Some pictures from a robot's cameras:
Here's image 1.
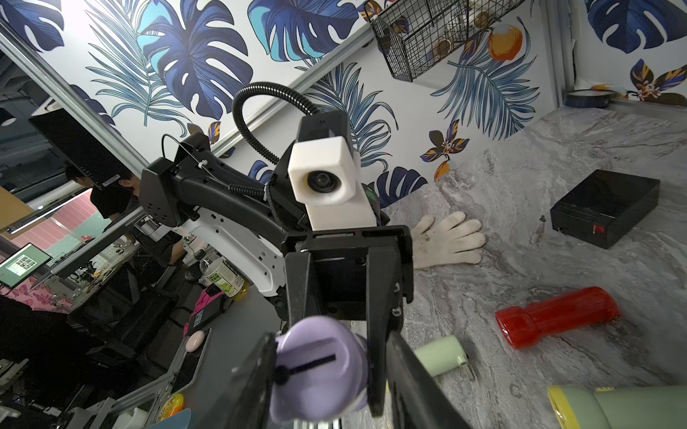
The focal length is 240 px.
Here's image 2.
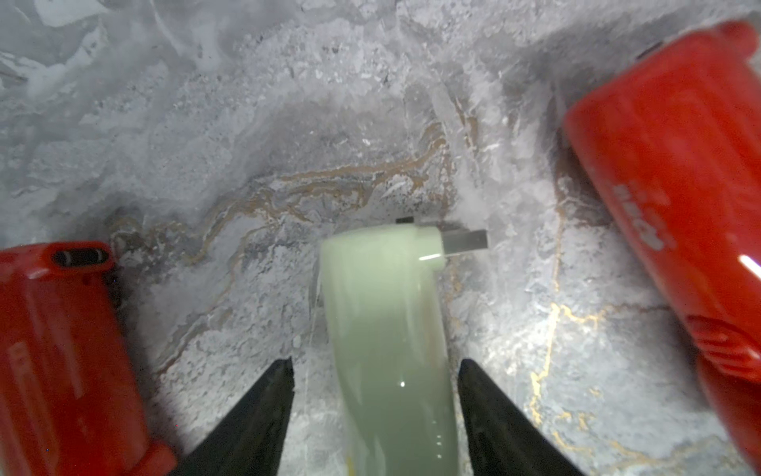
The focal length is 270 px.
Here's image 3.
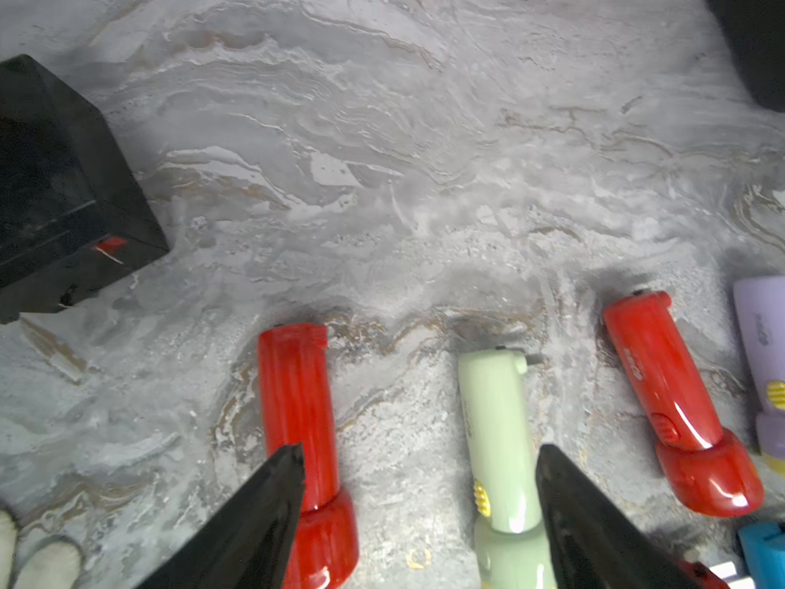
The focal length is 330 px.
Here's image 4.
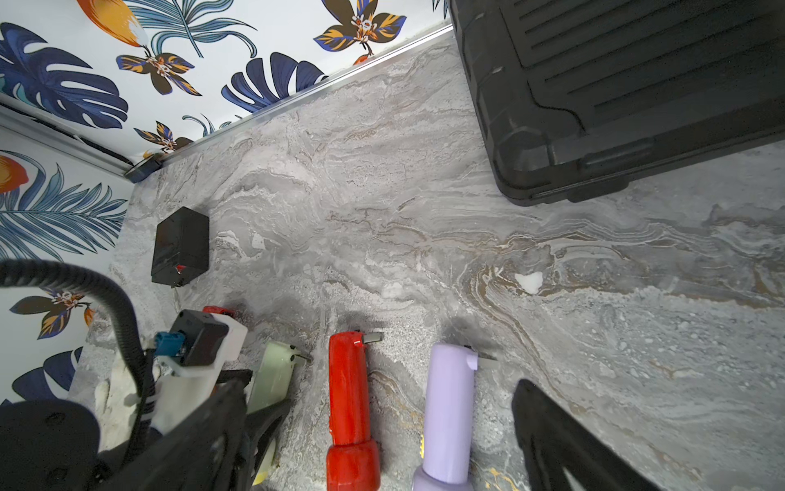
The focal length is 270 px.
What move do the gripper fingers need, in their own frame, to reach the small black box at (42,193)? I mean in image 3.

0.178 metres to the left, 0.051 metres up, 0.093 metres forward.

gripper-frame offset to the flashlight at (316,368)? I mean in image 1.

0.007 metres to the left, 0.007 metres down, 0.003 metres back.

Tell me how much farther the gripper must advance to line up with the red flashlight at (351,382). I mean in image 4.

0.112 metres.

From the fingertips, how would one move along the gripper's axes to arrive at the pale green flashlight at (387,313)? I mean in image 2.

0.004 metres to the right, 0.030 metres up, 0.002 metres back.

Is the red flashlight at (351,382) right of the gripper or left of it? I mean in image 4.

Left.

